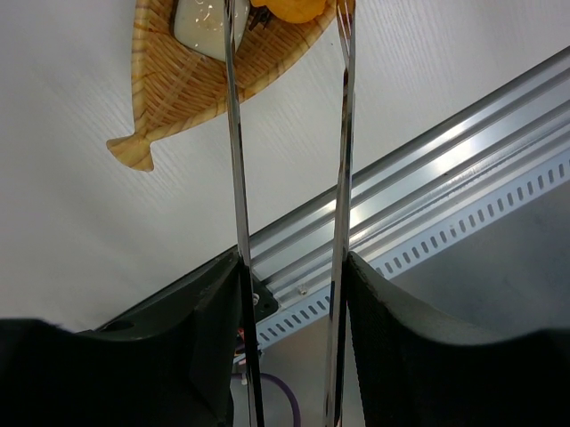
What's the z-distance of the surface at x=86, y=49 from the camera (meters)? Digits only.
0.236
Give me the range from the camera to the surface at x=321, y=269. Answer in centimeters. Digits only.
37.0
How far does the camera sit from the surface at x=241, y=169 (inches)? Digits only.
11.7
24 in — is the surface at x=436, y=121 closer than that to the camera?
Yes.
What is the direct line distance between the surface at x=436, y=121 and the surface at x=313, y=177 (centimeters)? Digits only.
11.9
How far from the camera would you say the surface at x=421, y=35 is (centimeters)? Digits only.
26.6
